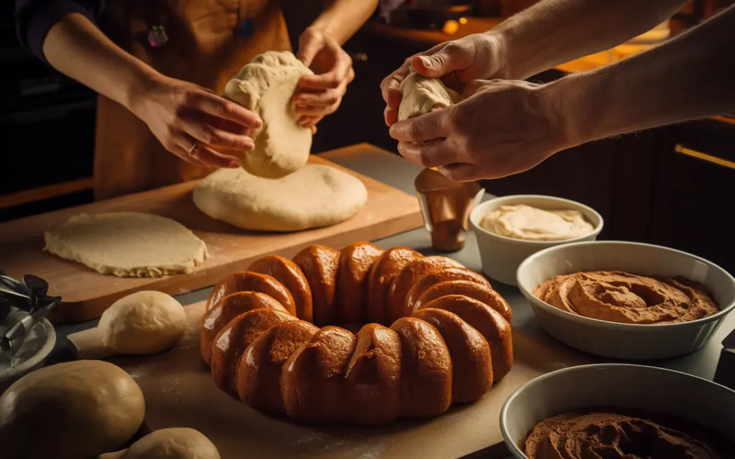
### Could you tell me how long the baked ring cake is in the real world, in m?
0.271 m

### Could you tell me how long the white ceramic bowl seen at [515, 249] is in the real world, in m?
0.120 m

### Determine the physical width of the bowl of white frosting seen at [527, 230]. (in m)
0.129 m

